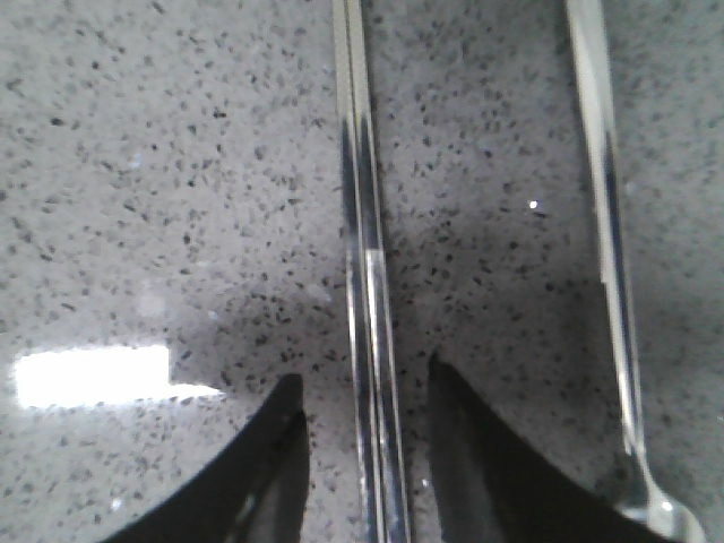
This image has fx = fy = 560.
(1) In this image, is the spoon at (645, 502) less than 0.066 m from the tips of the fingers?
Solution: no
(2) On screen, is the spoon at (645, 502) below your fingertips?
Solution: yes
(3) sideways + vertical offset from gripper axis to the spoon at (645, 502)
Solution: right by 0.073 m / down by 0.042 m
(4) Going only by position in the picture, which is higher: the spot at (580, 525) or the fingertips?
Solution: the fingertips
